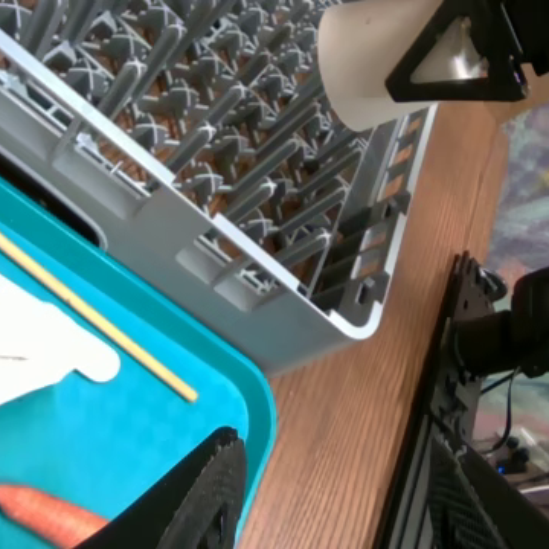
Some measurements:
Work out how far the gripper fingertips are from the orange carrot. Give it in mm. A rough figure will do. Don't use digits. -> two hundred thirty-one millimetres
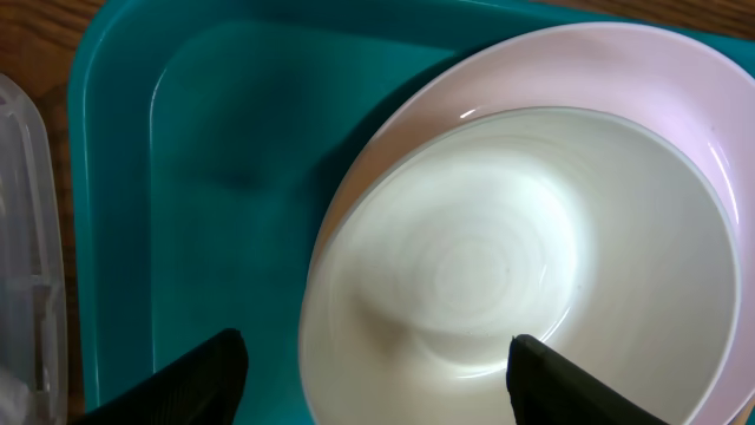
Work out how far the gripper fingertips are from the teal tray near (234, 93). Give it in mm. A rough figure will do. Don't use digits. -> ninety-one millimetres
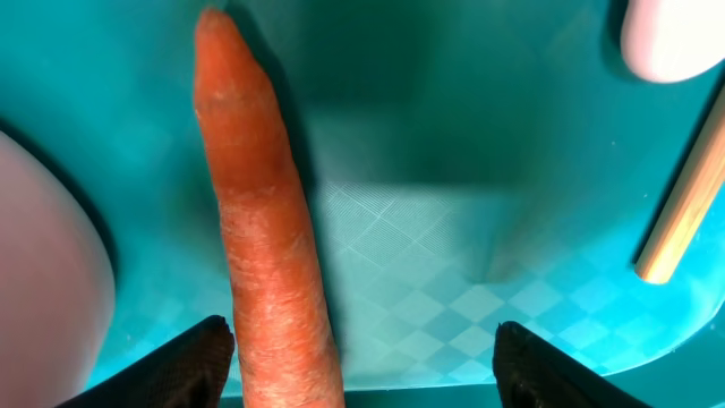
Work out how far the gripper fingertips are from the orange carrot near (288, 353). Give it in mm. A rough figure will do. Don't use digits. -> nineteen millimetres
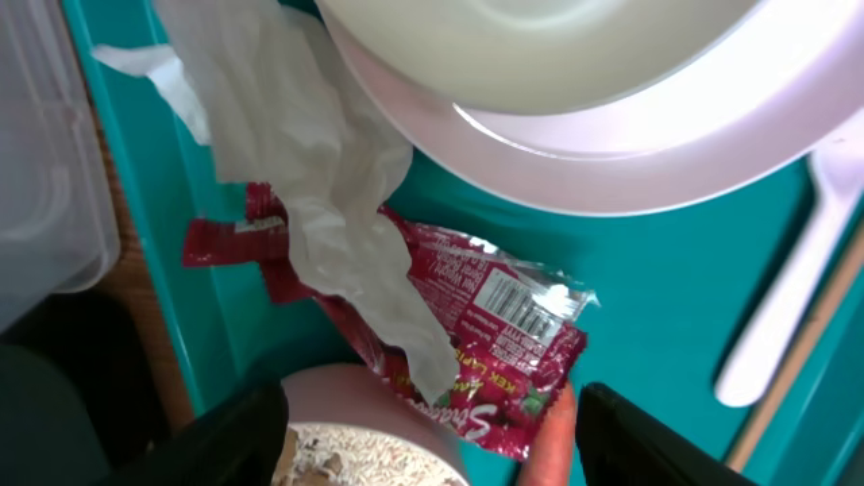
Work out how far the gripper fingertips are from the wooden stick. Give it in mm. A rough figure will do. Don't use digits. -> one hundred ninety-one millimetres
